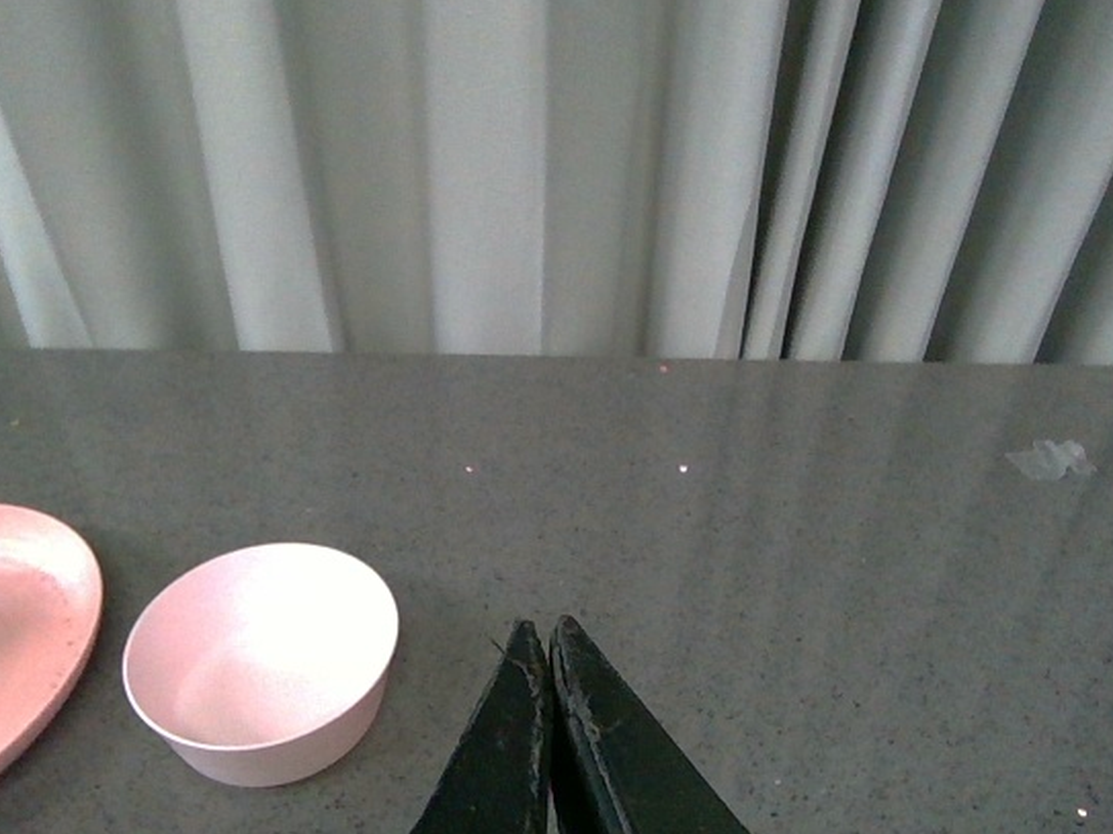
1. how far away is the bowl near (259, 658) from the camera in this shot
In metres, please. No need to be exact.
0.41 m
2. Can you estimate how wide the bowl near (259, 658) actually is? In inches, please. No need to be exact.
5 in
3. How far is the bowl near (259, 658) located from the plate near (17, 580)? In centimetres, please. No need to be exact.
16 cm
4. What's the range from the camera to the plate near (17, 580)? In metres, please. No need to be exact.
0.45 m
